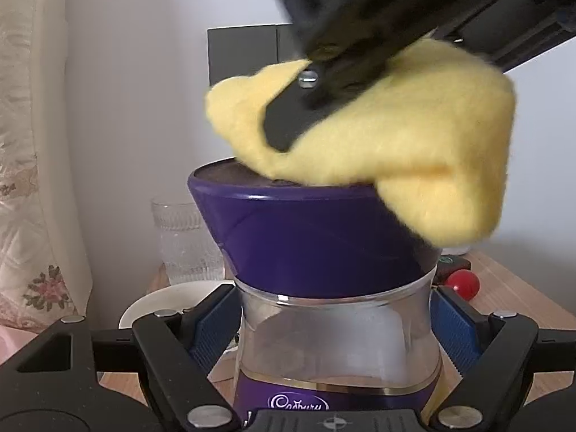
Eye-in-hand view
1. What's the biggest dimension of the purple lid? Tell me briefly.
The overall length of the purple lid works out to 2.8 inches.
2. How far off is the purple lid from whoever took this picture? Tell me briefly.
Along the camera's viewing axis, the purple lid is 4.3 inches out.
